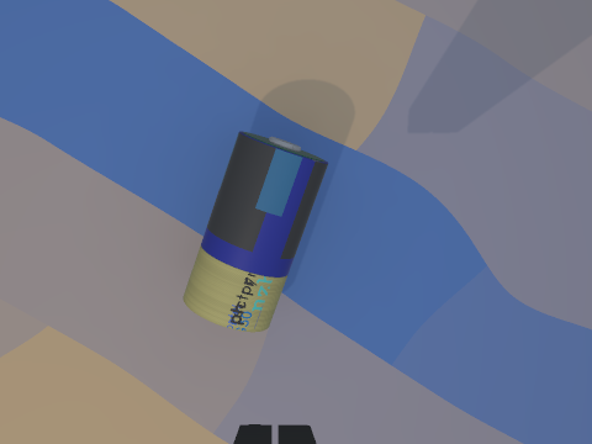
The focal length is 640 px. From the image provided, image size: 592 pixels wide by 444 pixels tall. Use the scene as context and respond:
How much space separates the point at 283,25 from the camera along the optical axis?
18.0cm

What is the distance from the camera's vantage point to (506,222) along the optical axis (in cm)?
19.5

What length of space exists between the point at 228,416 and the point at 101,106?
103 mm

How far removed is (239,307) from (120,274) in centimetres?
4.5

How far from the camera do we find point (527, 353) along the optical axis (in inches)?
8.01

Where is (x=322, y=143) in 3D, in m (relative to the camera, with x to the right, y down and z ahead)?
(0.008, -0.023, 0.187)

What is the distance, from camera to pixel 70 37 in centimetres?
17.8

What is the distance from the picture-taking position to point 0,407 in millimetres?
198

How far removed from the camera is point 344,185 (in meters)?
0.190

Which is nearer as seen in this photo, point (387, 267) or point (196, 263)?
point (196, 263)

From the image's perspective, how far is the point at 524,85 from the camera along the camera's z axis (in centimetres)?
18.7

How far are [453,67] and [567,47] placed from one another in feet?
0.109

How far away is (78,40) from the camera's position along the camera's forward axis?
178 millimetres

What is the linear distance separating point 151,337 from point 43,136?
6.8 centimetres

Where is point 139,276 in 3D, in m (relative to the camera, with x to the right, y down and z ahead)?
(-0.047, 0.017, 0.192)

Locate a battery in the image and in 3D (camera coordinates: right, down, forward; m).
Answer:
(253, 232), at (-0.011, 0.003, 0.165)
